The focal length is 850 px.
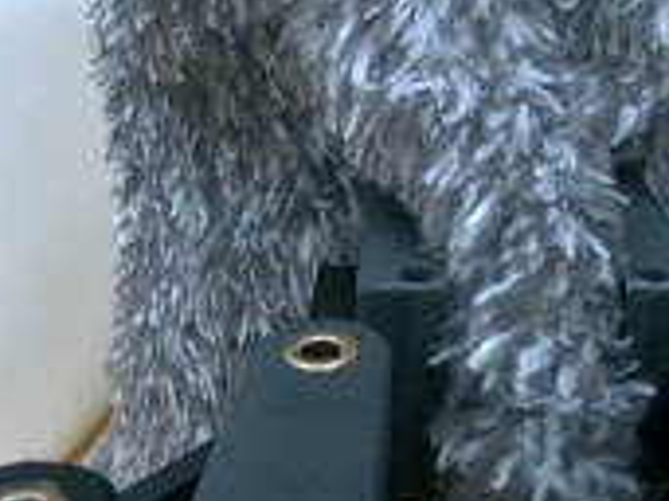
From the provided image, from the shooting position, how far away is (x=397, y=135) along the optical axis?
0.299 ft

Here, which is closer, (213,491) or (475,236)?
(213,491)

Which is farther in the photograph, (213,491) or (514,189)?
(514,189)

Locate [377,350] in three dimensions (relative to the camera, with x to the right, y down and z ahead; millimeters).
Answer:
(4, 9, 77)

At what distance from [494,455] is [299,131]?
0.172 feet

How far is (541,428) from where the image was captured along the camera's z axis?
76mm

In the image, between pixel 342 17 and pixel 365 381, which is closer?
pixel 365 381

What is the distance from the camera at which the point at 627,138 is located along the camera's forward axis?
97mm

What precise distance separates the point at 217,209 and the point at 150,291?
0.059ft

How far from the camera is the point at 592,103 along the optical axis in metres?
0.097

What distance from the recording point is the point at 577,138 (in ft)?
0.288

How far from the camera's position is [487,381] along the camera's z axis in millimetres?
79

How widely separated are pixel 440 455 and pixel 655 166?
45 millimetres

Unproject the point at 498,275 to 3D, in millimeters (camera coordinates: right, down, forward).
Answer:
(16, 3, 82)

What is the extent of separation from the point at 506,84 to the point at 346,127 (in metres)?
0.018

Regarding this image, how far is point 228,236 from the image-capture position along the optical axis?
0.122m

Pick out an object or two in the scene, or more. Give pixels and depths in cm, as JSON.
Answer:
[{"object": "sock", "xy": [393, 25], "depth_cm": 9.2}]

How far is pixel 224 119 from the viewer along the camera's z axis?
0.117 m
